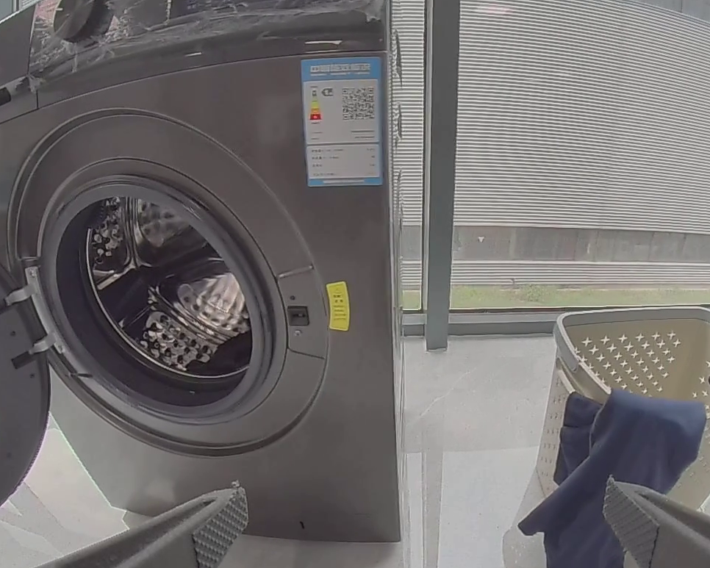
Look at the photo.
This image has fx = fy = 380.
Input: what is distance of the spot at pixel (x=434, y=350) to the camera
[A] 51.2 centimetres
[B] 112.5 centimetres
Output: B
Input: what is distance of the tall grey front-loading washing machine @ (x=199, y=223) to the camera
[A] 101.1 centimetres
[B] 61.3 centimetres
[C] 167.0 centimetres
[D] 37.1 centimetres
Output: D
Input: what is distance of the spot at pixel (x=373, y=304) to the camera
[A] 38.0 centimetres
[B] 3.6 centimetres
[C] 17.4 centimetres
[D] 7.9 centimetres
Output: A
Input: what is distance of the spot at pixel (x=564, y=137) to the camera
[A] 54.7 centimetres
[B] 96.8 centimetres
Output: B
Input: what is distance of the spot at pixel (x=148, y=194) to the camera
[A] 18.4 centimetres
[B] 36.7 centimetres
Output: B
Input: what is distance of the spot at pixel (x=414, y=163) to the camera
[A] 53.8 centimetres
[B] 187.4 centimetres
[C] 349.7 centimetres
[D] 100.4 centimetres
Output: D
